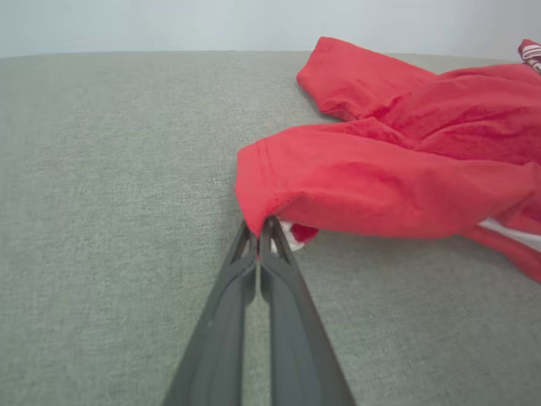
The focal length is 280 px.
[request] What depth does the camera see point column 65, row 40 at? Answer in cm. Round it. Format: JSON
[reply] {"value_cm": 44}
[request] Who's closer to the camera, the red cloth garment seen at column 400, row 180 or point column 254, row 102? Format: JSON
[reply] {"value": "red cloth garment seen at column 400, row 180"}
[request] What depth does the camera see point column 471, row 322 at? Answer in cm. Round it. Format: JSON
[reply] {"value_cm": 16}
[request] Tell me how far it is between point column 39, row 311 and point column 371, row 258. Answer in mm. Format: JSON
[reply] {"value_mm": 184}
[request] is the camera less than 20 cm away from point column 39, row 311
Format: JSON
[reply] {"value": true}
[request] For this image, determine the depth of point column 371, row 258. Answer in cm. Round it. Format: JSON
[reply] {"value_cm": 17}
